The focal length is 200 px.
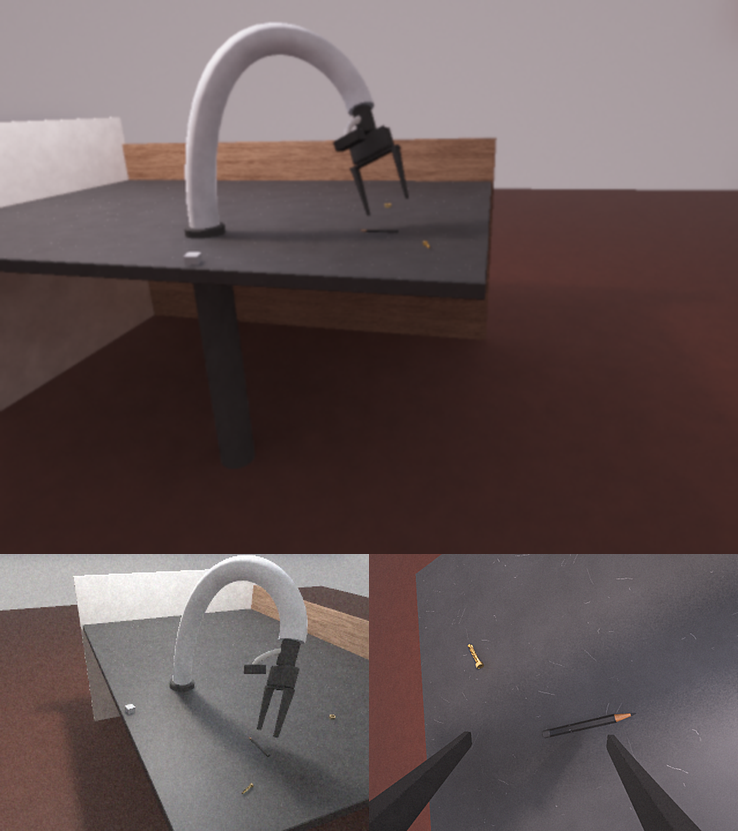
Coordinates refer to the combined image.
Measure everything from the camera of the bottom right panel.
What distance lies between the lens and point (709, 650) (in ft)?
0.502

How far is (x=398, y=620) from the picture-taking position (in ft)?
4.944

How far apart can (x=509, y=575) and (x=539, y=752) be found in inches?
8.47

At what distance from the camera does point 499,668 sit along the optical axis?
23.9 cm

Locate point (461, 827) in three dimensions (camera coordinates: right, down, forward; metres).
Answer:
(-0.112, 0.164, 0.241)

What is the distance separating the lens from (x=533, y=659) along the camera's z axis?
219 mm

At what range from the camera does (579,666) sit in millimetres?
196

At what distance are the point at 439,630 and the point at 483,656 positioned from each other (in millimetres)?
102

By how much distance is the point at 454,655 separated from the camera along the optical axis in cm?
27.4

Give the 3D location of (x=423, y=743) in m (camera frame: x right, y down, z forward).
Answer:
(-0.816, 0.320, 1.251)

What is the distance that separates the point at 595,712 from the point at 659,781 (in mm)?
75

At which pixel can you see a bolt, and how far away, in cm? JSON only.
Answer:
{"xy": [475, 657], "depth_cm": 24.8}

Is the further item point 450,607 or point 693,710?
point 450,607

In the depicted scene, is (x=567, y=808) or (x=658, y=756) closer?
(x=658, y=756)

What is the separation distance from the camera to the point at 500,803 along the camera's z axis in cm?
22.1

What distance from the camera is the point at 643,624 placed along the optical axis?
0.175 m

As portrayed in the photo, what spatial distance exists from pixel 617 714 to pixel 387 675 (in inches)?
73.77

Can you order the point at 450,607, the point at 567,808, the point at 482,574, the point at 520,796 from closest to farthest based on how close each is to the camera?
1. the point at 567,808
2. the point at 520,796
3. the point at 482,574
4. the point at 450,607

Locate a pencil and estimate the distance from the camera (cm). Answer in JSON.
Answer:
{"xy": [585, 725], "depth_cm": 18.1}
